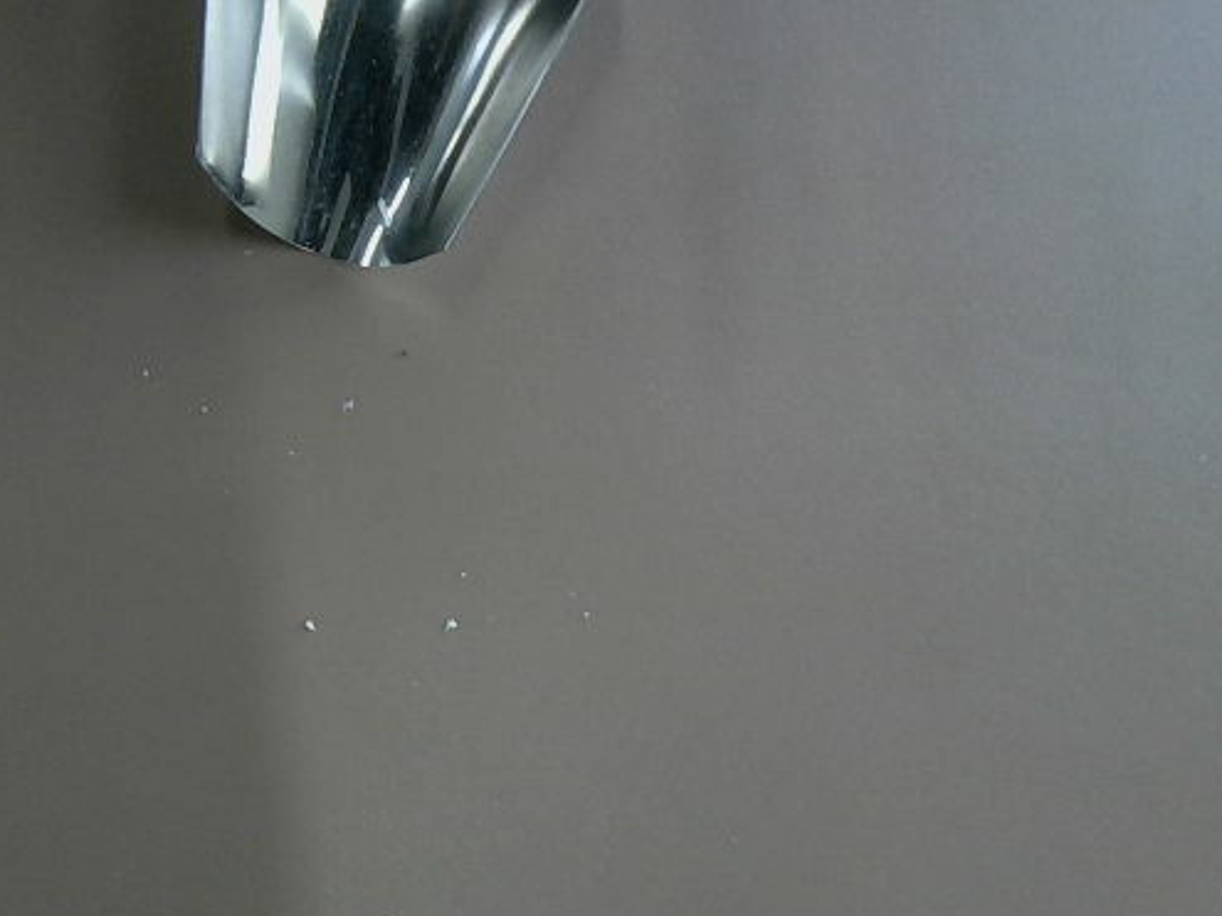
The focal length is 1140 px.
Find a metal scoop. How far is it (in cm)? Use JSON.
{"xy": [398, 25], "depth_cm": 28.9}
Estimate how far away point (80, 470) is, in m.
0.314
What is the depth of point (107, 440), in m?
0.313
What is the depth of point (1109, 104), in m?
0.321
